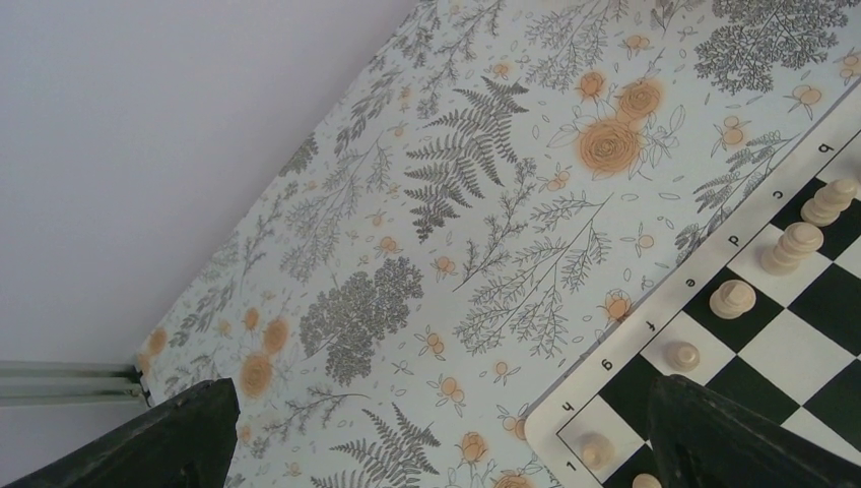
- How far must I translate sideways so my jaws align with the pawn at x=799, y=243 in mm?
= right 181
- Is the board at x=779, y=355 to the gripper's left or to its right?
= right
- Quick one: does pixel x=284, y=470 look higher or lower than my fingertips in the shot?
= lower
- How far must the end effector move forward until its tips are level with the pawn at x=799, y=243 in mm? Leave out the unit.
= 128
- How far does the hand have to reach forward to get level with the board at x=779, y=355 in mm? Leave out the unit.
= 127
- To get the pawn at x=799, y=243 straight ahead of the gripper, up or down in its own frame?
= down
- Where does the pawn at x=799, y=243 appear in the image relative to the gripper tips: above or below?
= above
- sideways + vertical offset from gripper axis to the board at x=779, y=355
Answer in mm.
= right 192 / down 90
